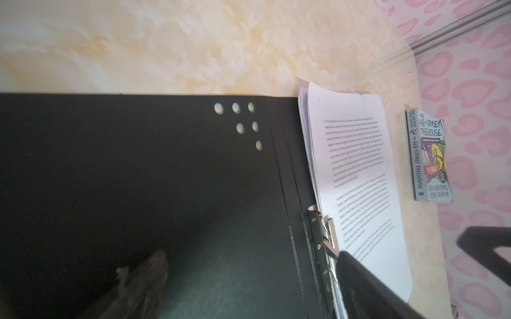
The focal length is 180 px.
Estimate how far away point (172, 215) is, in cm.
10.4
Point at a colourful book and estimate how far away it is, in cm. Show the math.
Position in the image: (426, 132)
Edges: (424, 112), (433, 201)
Size in pixels = sqrt((433 - 424)**2 + (201 - 112)**2) = 89 px
Physical size ~ 19.4 cm
Distance from the camera = focal length * physical size / size in pixels = 180 * 19.4 / 89 = 39.2 cm
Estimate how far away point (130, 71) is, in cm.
10.1
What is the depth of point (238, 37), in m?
0.151
